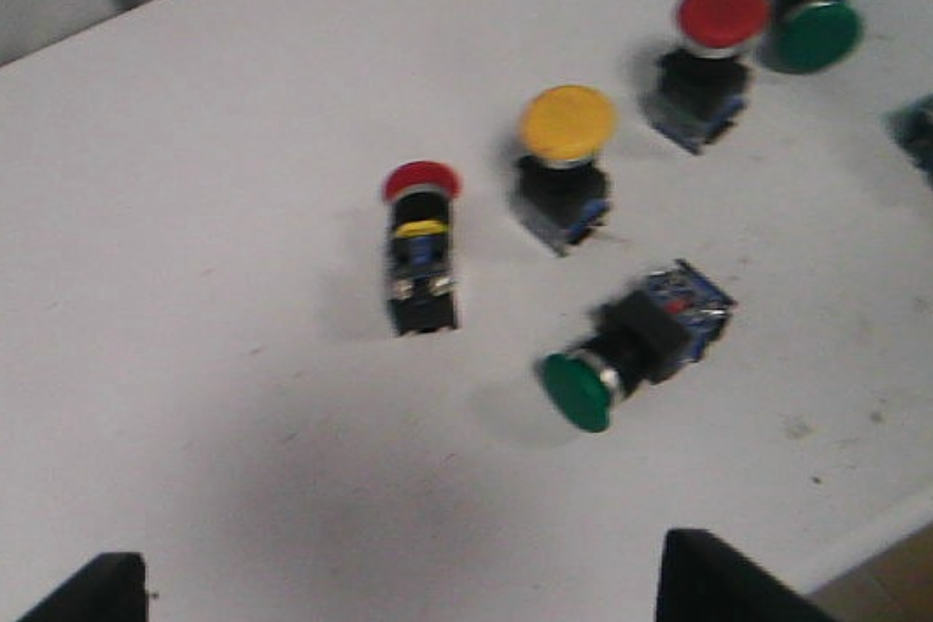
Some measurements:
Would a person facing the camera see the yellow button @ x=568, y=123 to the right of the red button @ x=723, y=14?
yes
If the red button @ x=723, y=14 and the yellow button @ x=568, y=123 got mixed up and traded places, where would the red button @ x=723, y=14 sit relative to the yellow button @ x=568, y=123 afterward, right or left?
left
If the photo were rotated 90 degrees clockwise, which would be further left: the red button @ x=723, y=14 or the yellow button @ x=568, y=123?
the yellow button
